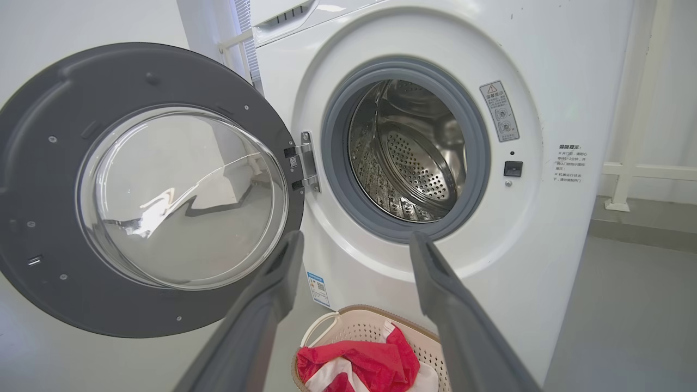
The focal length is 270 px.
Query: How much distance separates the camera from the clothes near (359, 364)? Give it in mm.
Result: about 442 mm
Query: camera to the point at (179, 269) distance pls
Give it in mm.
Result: about 419 mm
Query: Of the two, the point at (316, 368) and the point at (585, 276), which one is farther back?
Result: the point at (585, 276)
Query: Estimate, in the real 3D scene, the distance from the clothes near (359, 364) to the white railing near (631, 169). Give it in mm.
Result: about 965 mm
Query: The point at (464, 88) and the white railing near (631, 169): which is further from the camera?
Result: the white railing near (631, 169)
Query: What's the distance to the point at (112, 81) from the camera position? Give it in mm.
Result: about 334 mm
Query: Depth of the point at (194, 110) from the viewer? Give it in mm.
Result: about 403 mm
